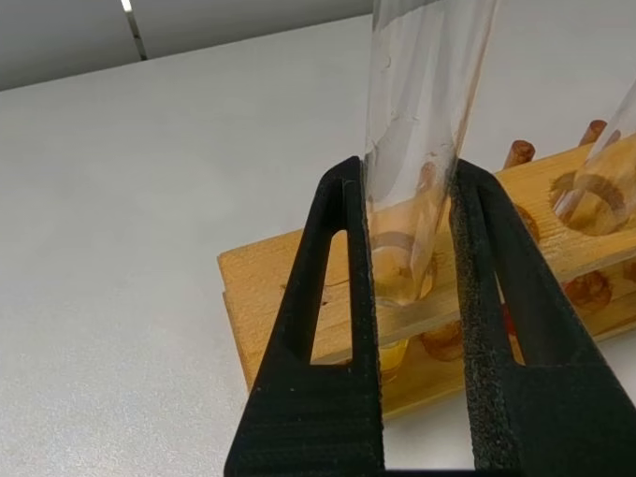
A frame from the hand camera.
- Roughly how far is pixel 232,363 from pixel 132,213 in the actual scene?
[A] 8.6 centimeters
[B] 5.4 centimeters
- A
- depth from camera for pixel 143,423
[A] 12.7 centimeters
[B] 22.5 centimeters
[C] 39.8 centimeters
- B
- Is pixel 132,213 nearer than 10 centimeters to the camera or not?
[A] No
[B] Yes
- A
